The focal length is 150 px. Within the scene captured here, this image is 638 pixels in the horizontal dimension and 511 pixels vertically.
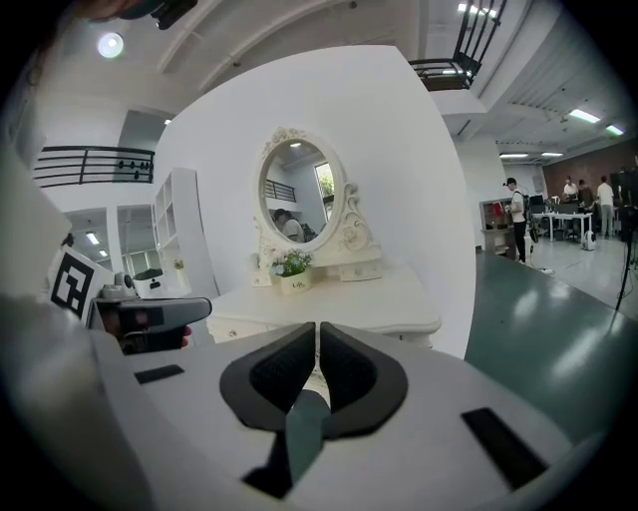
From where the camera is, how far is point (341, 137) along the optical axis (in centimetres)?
63.2

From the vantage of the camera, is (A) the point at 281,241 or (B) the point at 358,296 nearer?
(B) the point at 358,296

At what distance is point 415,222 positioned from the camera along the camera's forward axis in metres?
0.59

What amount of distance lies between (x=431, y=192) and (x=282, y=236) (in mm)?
779

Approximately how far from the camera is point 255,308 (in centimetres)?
51.7

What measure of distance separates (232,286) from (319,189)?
103.9cm

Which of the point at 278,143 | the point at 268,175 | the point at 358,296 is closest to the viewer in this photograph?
the point at 358,296

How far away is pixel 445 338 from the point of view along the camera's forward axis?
60.4 centimetres

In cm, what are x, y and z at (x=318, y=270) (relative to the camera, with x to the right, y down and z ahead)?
(-1.3, 8.9, 70.1)

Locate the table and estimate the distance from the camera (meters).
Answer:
(368, 299), 0.425 meters

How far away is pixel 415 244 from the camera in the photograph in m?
0.60

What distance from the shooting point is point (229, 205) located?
990 millimetres

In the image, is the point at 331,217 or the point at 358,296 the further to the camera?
the point at 331,217

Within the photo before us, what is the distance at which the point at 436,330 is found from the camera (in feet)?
0.81

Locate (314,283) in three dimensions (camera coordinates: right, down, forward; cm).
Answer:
(-3.0, 14.2, 66.0)

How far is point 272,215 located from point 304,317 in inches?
26.26

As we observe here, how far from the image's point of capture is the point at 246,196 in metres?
0.91

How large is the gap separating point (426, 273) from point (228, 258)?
1.31m
